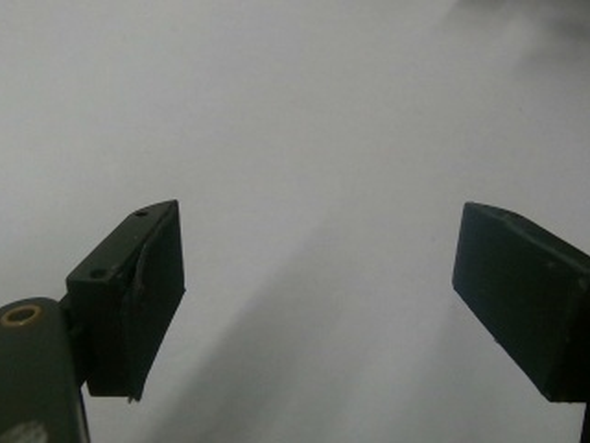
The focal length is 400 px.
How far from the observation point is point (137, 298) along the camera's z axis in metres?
0.074

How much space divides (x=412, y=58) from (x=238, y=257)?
0.172 meters

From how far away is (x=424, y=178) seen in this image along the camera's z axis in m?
0.192

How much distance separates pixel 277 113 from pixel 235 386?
0.131 meters

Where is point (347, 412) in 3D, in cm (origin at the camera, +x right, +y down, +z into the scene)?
(1.7, 6.2, 13.1)

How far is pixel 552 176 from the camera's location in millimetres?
203

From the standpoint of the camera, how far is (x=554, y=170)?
0.205 metres

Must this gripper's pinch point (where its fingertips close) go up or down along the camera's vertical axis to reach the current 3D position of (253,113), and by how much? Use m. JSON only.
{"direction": "up", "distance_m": 0.056}

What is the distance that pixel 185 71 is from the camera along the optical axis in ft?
0.696

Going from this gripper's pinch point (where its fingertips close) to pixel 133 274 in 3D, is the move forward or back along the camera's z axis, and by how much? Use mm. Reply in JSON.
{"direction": "back", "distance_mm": 39}

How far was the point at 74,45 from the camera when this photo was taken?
213mm

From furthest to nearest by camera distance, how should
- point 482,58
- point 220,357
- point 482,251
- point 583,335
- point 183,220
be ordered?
point 482,58 > point 183,220 > point 220,357 > point 482,251 > point 583,335

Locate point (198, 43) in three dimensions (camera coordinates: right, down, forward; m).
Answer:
(-0.056, -0.102, 0.227)

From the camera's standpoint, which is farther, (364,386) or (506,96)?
(506,96)

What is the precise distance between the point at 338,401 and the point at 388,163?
0.111 meters

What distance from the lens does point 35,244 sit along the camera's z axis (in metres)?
0.149

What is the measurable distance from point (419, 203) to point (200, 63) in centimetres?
13.8

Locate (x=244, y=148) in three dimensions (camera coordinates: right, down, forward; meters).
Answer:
(-0.024, -0.034, 0.188)

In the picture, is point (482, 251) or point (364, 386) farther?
point (364, 386)

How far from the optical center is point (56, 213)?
15.7 cm

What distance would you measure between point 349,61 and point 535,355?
19.7cm

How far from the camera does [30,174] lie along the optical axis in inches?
6.51

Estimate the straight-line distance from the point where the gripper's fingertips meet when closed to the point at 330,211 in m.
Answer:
0.063

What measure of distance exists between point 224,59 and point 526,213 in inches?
6.80

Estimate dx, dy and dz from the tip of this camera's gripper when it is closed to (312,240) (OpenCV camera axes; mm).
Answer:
(2, 6, 53)

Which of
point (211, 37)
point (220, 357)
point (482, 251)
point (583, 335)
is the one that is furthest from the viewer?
point (211, 37)
